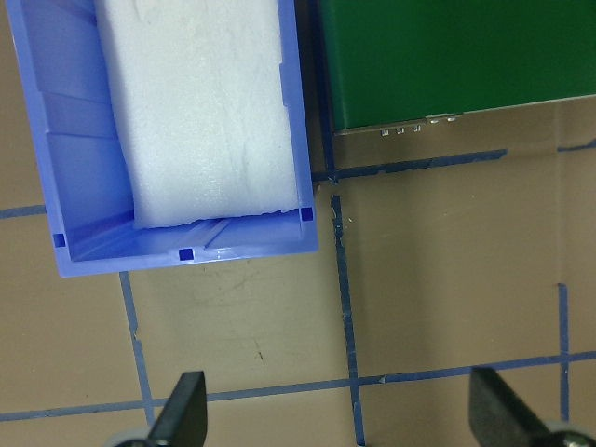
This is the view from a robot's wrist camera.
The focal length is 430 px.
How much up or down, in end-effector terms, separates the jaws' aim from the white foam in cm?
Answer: It's 13.2cm up.
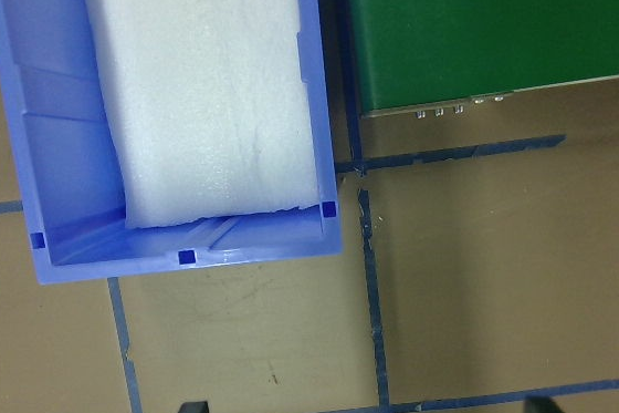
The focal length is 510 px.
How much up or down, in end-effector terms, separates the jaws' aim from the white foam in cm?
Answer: It's 17.6cm up.
